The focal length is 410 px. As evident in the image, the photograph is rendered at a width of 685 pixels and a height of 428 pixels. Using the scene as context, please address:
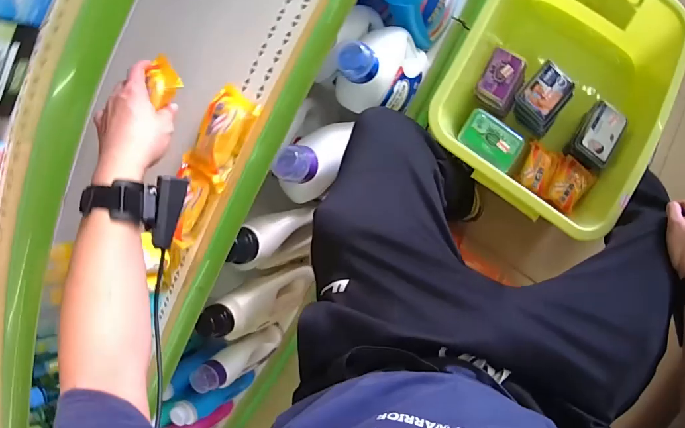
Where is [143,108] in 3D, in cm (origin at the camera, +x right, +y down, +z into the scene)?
(-18.3, -10.0, 33.9)

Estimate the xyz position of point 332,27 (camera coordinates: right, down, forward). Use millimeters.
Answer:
(-7, -220, 448)

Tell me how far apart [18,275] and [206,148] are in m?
0.272

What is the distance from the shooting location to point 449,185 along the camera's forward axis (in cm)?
63.4

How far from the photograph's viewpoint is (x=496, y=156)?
2.308 ft

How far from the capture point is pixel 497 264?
0.854 meters

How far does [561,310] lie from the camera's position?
0.373m

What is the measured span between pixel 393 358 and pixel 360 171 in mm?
219

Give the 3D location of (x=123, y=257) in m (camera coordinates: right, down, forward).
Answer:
(-0.183, 0.036, 0.306)

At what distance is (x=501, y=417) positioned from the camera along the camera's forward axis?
282 millimetres

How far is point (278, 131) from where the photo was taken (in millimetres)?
477

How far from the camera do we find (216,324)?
652mm

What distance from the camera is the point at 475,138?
2.366 ft

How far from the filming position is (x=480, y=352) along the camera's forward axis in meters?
0.374
